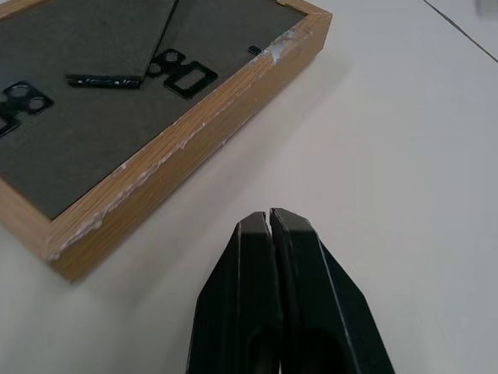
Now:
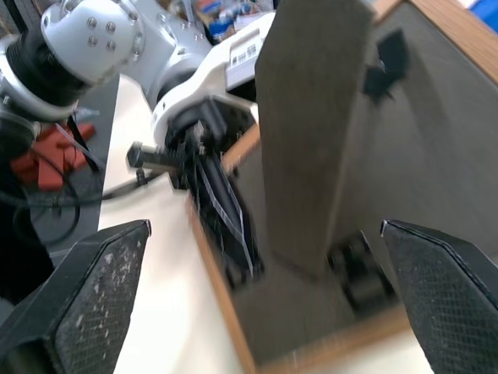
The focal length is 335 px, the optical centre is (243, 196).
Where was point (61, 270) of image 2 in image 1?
on the gripper
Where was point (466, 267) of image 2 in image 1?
on the gripper
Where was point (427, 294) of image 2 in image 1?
on the gripper
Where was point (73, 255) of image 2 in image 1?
on the gripper
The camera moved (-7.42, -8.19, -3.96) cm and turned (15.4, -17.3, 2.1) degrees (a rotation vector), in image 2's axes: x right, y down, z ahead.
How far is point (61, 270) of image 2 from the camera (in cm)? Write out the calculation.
Same point in image 1: it moves with the camera, so can't triangulate
Depth ≈ 6.6 cm
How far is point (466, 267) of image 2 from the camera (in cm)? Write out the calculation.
Same point in image 1: it moves with the camera, so can't triangulate
Depth ≈ 6.6 cm
